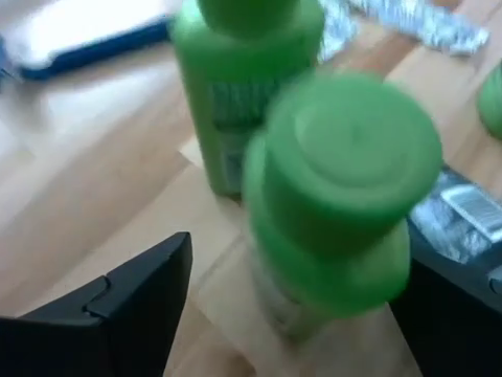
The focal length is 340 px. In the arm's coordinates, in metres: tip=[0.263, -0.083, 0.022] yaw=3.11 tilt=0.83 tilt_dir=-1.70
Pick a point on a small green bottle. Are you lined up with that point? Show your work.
Small green bottle: at (343, 168)
Spot straight below the gripper: (282, 250)
Gap right in the picture ≈ -0.005 m (measured parallel to the ground, though from here the point appears right of the landing spot)
Gap up in the picture ≈ -0.009 m (measured parallel to the ground, though from here the point appears above the landing spot)
Picture right, in the arm's axes = (cos(yaw), sin(yaw)) = (cos(3.11), sin(3.11)) = (-1.000, 0.032)
Picture up, in the arm's axes = (-sin(yaw), cos(yaw)) = (-0.032, -1.000)
Move = gap right × picture right + gap up × picture up = -0.005 × (-1.000, 0.032) + (-0.009) × (-0.032, -1.000) = (0.005, 0.009) m
Target = tip + move = (0.263, -0.083) + (0.005, 0.009) = (0.268, -0.074) m
Distance to move = √(0.005² + 0.009²) = 0.010 m
Lined up (within 0.02 m)? 0.010 < 0.02, so yes
